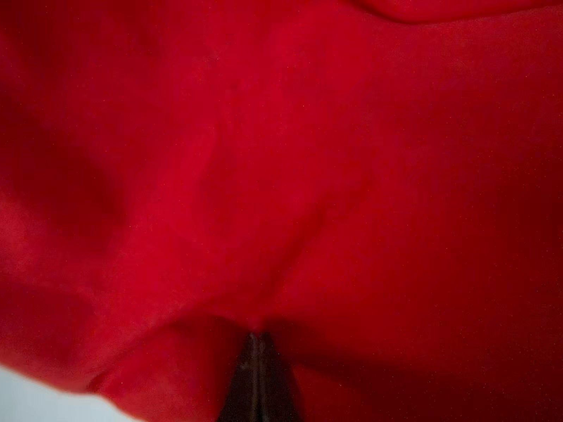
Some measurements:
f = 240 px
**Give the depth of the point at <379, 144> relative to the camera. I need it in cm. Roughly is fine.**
11 centimeters

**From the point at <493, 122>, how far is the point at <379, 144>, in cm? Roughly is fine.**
4 centimeters

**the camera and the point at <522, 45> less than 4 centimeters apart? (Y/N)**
N

